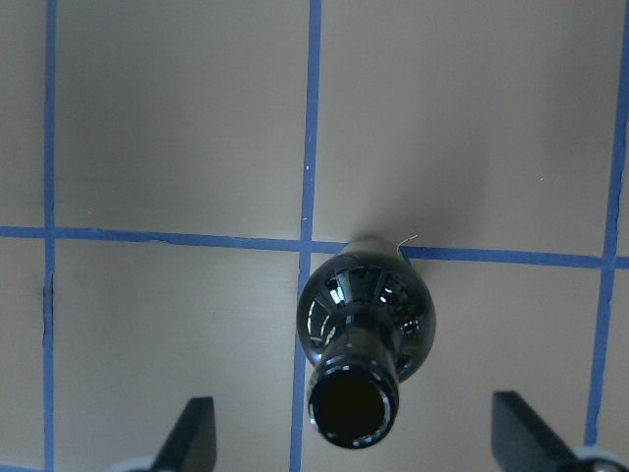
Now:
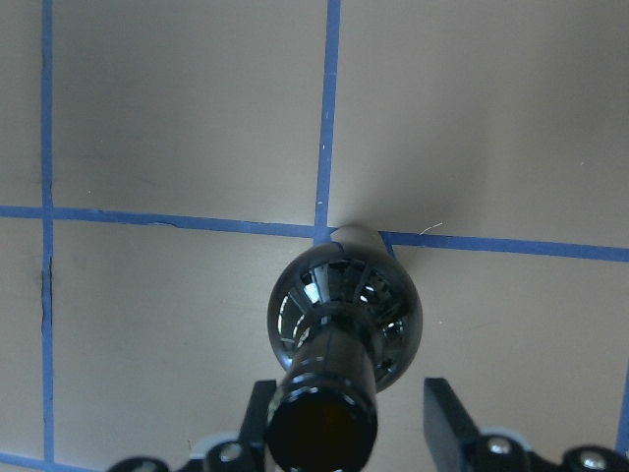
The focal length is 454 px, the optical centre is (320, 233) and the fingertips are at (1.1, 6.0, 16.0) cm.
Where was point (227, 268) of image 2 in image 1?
[219, 281]
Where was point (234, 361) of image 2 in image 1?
[226, 369]
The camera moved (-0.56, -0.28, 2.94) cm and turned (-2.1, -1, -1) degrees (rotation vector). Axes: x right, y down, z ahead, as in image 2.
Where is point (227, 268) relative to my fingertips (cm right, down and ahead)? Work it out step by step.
Same point in image 1: (219, 281)
Lens distortion: small
With the camera's turn undone = (219, 281) rotated by (2.1, 1, 1) degrees = (227, 262)
Disparity in y = 262 - 268 = -6 px, too small to triangulate
Depth by eye ≈ 37.6 cm
Right of the camera = (x - centre x) * depth / focal length = (227 - 320) * 37.6 / 454 = -7.7 cm
Down from the camera = (y - centre y) * depth / focal length = (268 - 233) * 37.6 / 454 = 2.9 cm
Offset = (right, down, depth) - fingertips = (-7.7, 2.9, 37.6) - (1.1, 6.0, 16.0) = (-8.8, -3.1, 21.6) cm
Would closing now pinch that exact spot? no
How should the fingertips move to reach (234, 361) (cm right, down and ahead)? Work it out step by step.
Same point in image 1: (226, 369)
Lens distortion: small
With the camera's turn undone = (226, 369) rotated by (2.1, 1, 1) degrees = (233, 349)
Disparity in y = 349 - 361 = -12 px
Pixels from centre = 349 - 233 = 116 px
Depth = (focal length * move down - pixels from centre * move ahead) / disparity = (454 * (-0.28) - 116 * 2.94) / (-12) = (-127.12 - 341.04) / (-12) = -468.16 / (-12) = 39.0 cm
Right of the camera = (x - centre x) * depth / focal length = (234 - 320) * 39.0 / 454 = -7.4 cm
Down from the camera = (y - centre y) * depth / focal length = (361 - 233) * 39.0 / 454 = 11.0 cm
Offset = (right, down, depth) - fingertips = (-7.4, 11.0, 39.0) - (1.1, 6.0, 16.0) = (-8.5, 5.0, 23.0) cm
Would closing now pinch that exact spot? no
